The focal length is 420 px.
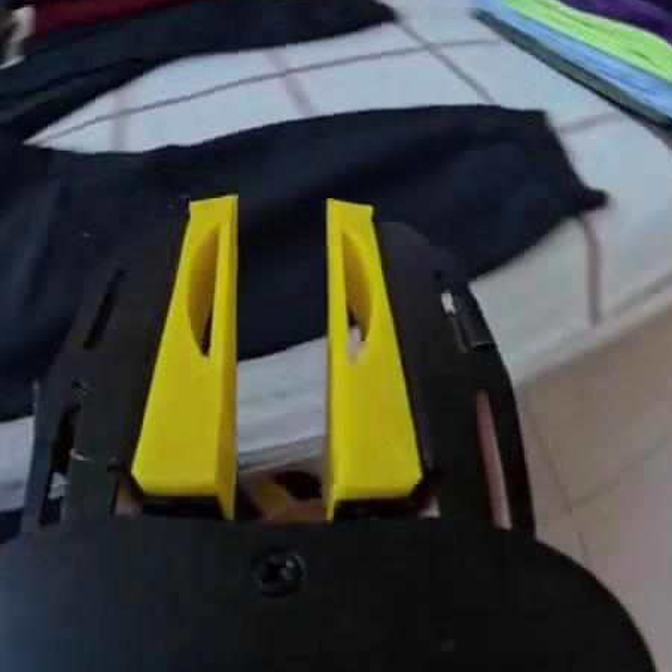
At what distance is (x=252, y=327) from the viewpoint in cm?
26.7

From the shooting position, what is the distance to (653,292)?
36.0cm

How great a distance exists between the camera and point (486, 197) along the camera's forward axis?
0.302m

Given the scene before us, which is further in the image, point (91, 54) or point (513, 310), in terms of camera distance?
point (91, 54)

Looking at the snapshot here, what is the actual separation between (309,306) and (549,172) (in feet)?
0.749

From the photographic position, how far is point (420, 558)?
0.054 meters

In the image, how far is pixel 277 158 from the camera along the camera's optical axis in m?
0.319

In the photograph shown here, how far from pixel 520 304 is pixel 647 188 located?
0.190 metres

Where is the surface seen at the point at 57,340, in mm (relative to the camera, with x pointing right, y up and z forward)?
(-192, -10, 252)

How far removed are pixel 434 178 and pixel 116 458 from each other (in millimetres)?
307

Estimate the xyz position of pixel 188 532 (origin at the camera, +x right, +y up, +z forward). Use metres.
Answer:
(-0.019, -0.027, 0.052)

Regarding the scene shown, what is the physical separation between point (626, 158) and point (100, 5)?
68.5 cm

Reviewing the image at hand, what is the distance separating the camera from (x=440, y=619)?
1.91 inches

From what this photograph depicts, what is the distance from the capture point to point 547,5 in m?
0.374

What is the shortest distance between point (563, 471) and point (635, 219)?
65.9 centimetres

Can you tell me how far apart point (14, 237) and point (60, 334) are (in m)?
0.115

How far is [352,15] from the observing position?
1.451 feet

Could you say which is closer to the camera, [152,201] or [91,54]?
[152,201]

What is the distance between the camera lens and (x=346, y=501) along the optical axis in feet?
0.221

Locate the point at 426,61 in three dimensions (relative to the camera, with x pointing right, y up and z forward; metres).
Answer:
(0.112, 0.304, 0.405)

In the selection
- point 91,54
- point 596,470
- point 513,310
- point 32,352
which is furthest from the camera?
point 596,470

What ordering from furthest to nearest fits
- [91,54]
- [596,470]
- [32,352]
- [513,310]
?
[596,470] → [91,54] → [513,310] → [32,352]

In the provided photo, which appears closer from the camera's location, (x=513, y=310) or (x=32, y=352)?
(x=32, y=352)
